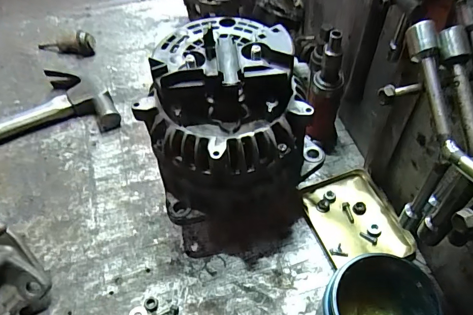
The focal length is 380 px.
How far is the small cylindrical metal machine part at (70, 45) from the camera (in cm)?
60.0
